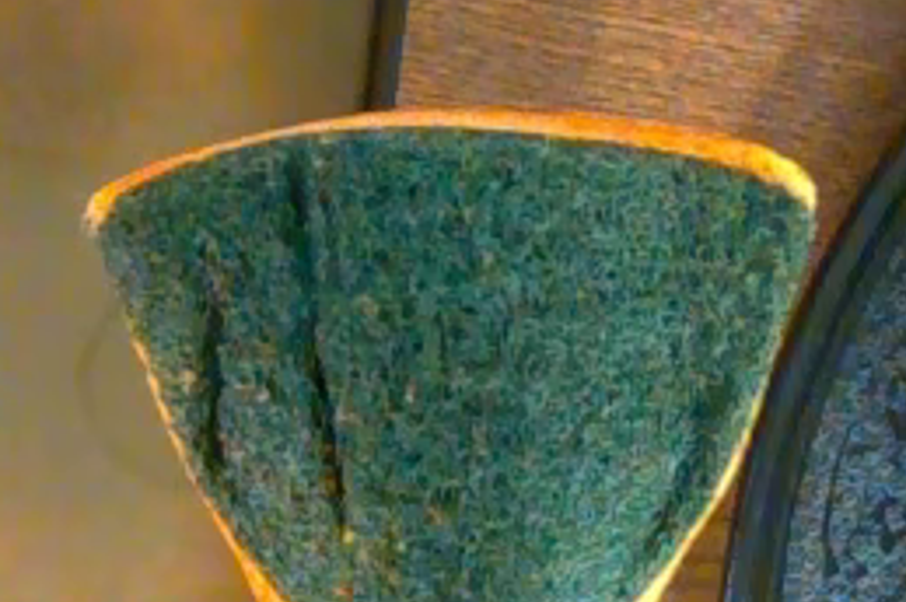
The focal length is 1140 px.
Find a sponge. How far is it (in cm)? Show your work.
Position in the image: (459, 299)
Edges: (212, 499), (780, 323)
Size in the image = sqrt((780 - 212)^2 + (499 - 323)^2) = 595 px
Real size ≈ 5.0 cm
Distance = focal length * real size / size in the image = 1140 * 5.0 / 595 = 9.6 cm
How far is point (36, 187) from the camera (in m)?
0.221
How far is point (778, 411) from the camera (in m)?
0.227
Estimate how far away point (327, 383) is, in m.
0.090
